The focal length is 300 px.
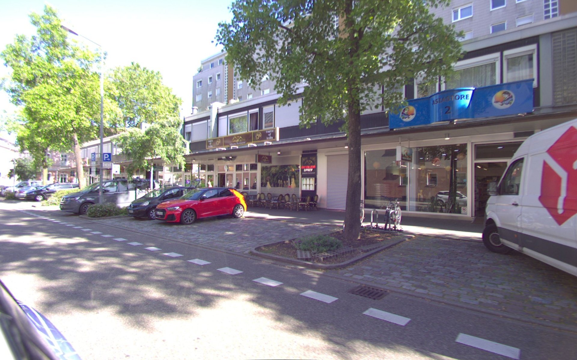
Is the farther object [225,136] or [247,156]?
[247,156]

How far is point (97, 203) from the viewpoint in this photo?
1618 cm

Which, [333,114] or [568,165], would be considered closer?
[568,165]

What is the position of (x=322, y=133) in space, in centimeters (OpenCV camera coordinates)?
(215, -247, 1677)

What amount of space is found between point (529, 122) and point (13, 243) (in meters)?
15.7

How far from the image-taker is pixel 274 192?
62.5 ft

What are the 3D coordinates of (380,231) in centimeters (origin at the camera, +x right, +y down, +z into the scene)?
(299, 157, 926)

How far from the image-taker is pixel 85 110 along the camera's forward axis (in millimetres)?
22950

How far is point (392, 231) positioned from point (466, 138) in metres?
6.10

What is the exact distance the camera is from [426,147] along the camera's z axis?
14.1 m

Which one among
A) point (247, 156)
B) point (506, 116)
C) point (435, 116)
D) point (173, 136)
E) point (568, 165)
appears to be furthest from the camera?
point (247, 156)

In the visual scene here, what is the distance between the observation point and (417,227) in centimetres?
1012

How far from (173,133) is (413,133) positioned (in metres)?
12.5

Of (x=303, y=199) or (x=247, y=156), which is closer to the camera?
(x=303, y=199)

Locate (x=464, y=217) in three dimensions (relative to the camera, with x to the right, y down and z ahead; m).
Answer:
(7.33, 1.52, 12.18)

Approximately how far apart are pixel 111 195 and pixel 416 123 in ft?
52.1

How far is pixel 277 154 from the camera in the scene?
62.3 ft

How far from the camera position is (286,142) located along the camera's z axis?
51.1 feet

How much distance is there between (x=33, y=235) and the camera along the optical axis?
31.1ft

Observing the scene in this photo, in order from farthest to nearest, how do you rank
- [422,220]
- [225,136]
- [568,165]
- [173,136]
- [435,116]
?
[225,136]
[173,136]
[422,220]
[435,116]
[568,165]

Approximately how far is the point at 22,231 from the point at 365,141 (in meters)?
13.7

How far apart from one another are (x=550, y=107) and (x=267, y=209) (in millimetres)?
13181

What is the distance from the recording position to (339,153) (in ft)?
51.9
